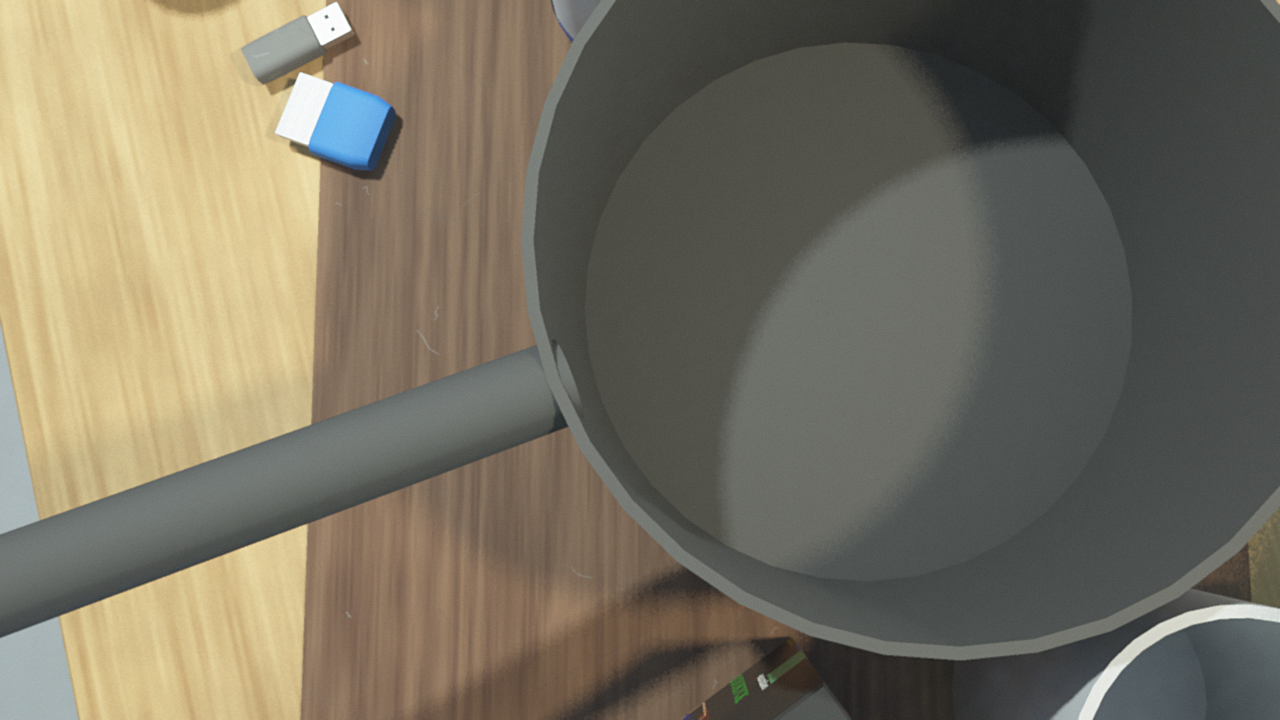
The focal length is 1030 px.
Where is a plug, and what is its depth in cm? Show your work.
Location: (296, 43)
Edges: (250, 67), (345, 18)
Span in the image = √((345 - 250)² + (67 - 18)²) = 107 px
Actual span ≈ 3.7 cm
Distance from the camera = focal length × actual span / span in the image = 1030 × 3.7 / 107 = 35.6 cm
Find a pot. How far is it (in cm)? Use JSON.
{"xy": [849, 322], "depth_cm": 35.6}
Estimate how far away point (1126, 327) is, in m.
0.352
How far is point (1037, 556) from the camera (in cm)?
31.0
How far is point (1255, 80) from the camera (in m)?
0.265
